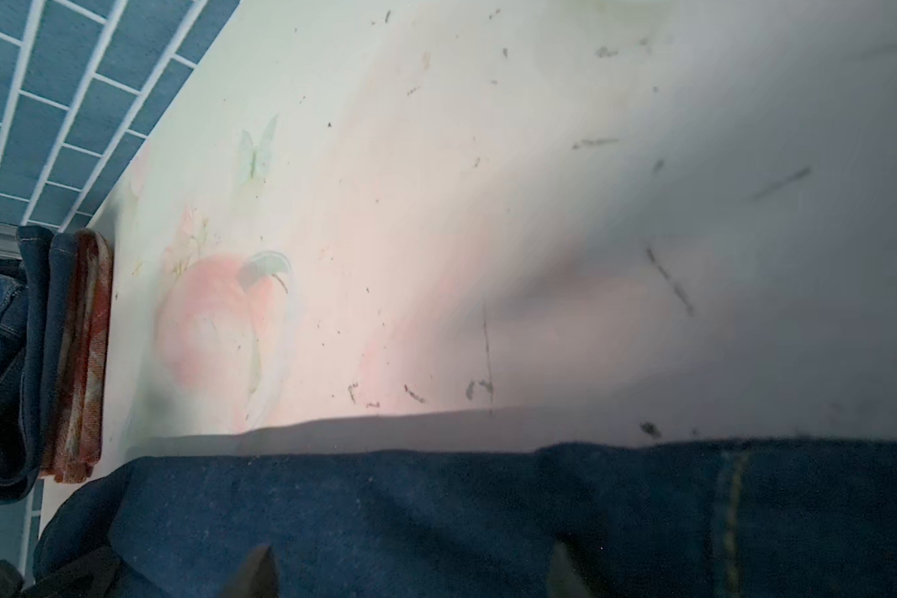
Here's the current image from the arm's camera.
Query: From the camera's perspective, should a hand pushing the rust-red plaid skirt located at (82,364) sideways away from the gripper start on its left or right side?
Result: right
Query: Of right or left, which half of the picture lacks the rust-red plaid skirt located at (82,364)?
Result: right
